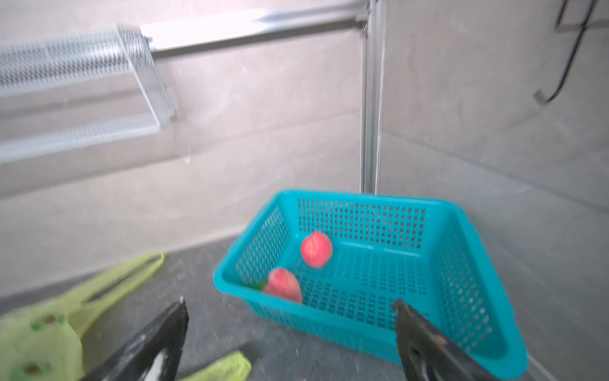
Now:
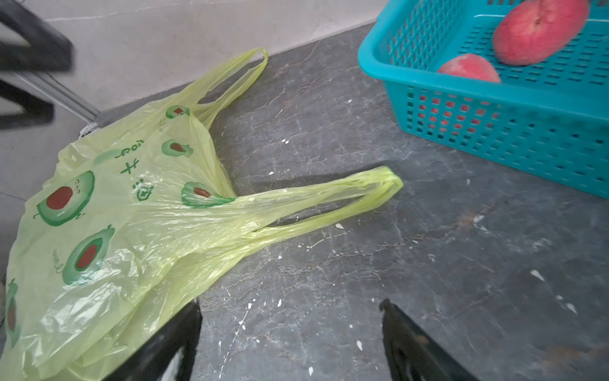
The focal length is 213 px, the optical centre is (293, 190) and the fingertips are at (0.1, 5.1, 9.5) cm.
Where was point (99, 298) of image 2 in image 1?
out of view
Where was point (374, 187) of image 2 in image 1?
[231, 373]
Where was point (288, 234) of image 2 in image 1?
out of view
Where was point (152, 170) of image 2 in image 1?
out of view
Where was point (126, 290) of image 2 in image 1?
out of view
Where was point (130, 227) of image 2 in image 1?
out of view
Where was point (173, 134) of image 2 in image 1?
[32, 352]
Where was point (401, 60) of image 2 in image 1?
[245, 274]
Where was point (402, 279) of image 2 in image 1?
out of view
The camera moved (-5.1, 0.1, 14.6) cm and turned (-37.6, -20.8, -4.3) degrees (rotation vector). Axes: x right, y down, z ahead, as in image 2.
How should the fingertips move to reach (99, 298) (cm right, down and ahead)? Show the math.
In image 1: out of view, so can't triangulate
Depth ≈ 18.3 cm
Right of the camera ≈ -16.6 cm
Down from the camera ≈ 8.7 cm
From the fingertips = (right, down, depth) - fingertips = (-16.6, 8.7, 18.3) - (0.1, 5.1, 9.5) = (-16.7, 3.6, 8.8) cm
Between the fingers? no
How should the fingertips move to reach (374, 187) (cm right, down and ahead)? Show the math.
In image 1: (231, 373)
Lens distortion: small
With the camera's turn undone = (231, 373) rotated by (37.6, 20.8, 4.3) degrees = (312, 197)
Shift in x = 312 - 374 = -62 px
Pixels from centre = 312 - 293 = 19 px
Depth = (focal length · move right - pixels from centre · move ahead) / shift = (213 · (-5.1) - 19 · 14.6) / (-62) = (-1086.3 - 277.4) / (-62) = -1363.7 / (-62) = 22.0 cm
Right of the camera = (x - centre x) · depth / focal length = (374 - 293) · 22.0 / 213 = 8.4 cm
Down from the camera = (y - centre y) · depth / focal length = (187 - 190) · 22.0 / 213 = -0.3 cm
From the fingertips = (right, down, depth) - fingertips = (8.4, -0.3, 22.0) - (0.1, 5.1, 9.5) = (8.3, -5.4, 12.5) cm
Between the fingers? no
